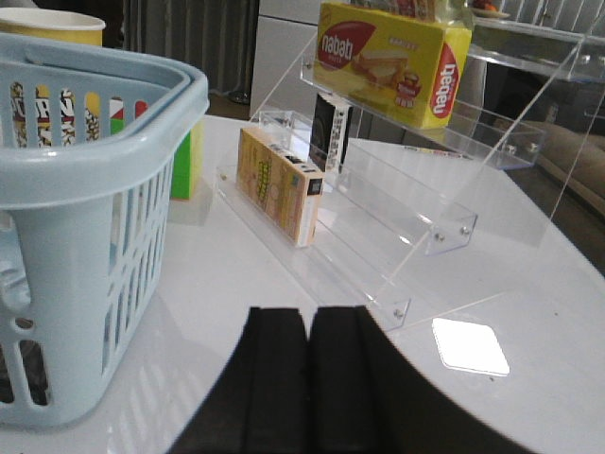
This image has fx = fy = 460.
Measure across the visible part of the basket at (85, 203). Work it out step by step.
Actual span ≈ 24.7 cm
Edges: (103, 48), (103, 392)
Span in the image = 392 − 48 = 344 px
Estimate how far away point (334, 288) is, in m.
0.45
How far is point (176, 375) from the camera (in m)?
0.33
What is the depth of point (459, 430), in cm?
7.2
